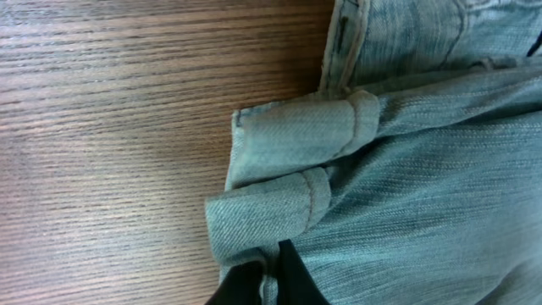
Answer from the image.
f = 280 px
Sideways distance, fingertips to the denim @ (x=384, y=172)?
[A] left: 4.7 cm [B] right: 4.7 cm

[B] right: 4.7 cm

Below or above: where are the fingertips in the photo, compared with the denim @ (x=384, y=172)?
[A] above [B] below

[B] below

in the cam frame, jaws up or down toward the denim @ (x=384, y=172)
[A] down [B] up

[B] up

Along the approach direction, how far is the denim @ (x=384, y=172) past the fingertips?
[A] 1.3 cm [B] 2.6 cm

[B] 2.6 cm

